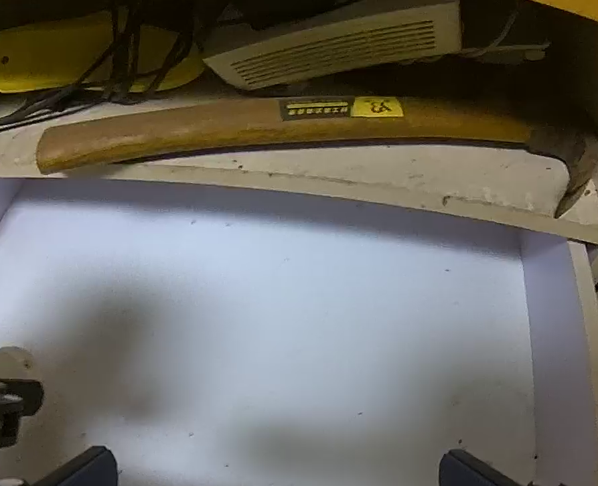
Relative to the camera, the surface at (158, 27) sits at a depth of 280 mm.
Relative to the camera, the surface at (62, 440) sits at a depth of 245 mm.
Relative to the camera, the surface at (17, 75) sits at a depth of 272 mm.
Relative to the camera, the surface at (124, 379) sits at a depth of 271 mm.
Relative to the camera, the surface at (112, 403) sits at a depth of 261 mm.
Relative to the camera, the surface at (487, 231) sits at a depth of 349 mm.
Along the camera's viewing axis, the surface at (466, 197) is 250 mm out.
The vector from the surface at (124, 379) to the surface at (17, 75) has a length of 207 mm.
